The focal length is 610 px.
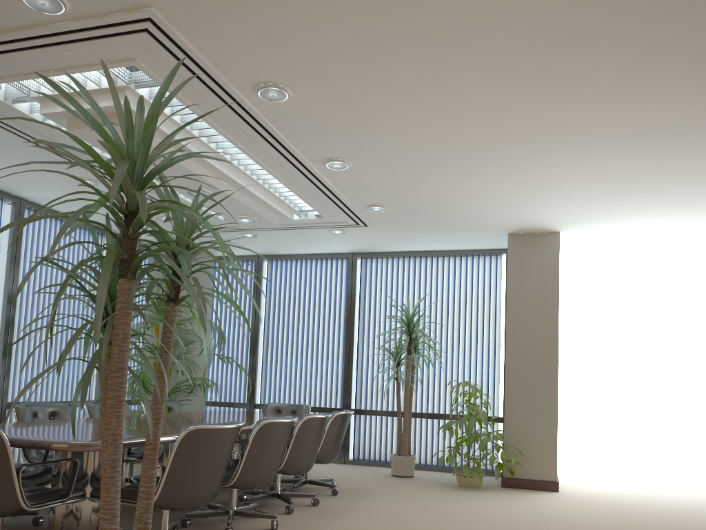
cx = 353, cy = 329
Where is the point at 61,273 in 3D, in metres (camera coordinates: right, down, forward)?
(-3.62, -0.70, 7.54)

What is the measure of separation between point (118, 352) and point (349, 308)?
7.14 m

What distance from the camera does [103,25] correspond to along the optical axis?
3.33 metres

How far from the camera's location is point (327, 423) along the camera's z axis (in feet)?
19.9

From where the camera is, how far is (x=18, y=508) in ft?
11.1

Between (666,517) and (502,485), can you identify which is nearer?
(666,517)

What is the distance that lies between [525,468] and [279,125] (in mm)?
4784

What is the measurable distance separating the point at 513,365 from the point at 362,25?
4.87 m

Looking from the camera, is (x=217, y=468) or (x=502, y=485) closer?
(x=217, y=468)

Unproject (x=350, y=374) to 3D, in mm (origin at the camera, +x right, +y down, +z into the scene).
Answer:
(-35, 640, 8719)

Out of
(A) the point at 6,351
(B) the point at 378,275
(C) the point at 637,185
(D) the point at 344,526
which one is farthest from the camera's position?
(B) the point at 378,275

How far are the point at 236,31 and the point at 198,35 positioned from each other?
0.23 m

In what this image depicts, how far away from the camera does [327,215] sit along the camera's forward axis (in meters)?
6.96

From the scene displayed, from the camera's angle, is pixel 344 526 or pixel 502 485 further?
pixel 502 485

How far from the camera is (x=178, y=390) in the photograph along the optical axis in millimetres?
8594

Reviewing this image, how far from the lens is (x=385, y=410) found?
28.3ft

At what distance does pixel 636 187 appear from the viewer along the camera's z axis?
559 centimetres

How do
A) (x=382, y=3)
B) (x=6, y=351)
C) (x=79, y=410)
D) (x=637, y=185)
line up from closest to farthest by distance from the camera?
(x=382, y=3) < (x=637, y=185) < (x=6, y=351) < (x=79, y=410)

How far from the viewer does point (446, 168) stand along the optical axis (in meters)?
5.30

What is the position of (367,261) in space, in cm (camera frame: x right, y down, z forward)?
(22, -100, 894)

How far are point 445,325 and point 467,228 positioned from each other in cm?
166

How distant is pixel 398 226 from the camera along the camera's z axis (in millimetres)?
7285

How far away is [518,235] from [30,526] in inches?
231
